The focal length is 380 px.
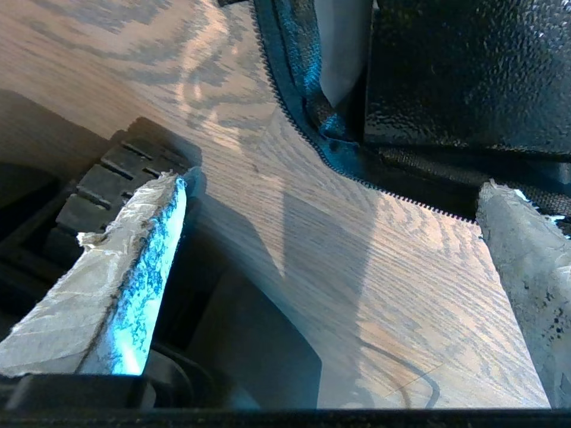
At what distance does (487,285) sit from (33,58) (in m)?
0.439

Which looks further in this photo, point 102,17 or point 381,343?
point 381,343

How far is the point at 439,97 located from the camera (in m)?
0.209

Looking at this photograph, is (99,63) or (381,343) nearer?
(99,63)

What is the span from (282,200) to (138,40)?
0.168 m

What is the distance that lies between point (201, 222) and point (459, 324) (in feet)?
0.934

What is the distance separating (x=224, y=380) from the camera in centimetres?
21.4

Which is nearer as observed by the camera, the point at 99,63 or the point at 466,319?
the point at 99,63

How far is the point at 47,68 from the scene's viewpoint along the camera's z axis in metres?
0.327

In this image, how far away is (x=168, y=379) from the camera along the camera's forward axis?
207 millimetres

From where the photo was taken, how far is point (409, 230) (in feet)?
1.082

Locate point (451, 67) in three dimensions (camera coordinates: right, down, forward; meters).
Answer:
(0.091, -0.080, 0.206)

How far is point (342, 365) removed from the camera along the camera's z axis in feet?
1.622

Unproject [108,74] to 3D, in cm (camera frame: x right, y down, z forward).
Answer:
(-14.1, -11.2, 31.4)

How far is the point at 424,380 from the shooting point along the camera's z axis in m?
0.468

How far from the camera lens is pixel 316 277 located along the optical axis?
40.2 cm

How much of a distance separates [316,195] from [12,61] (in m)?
0.281

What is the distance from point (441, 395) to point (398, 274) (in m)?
0.221

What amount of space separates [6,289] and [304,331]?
335mm

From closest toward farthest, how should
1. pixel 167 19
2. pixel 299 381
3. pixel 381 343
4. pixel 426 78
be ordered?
pixel 426 78 < pixel 167 19 < pixel 299 381 < pixel 381 343

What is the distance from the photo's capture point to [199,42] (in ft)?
0.907

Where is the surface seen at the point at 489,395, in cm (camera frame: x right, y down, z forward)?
(24.6, 21.8, 45.2)

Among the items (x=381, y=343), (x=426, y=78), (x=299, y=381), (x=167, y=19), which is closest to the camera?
(x=426, y=78)
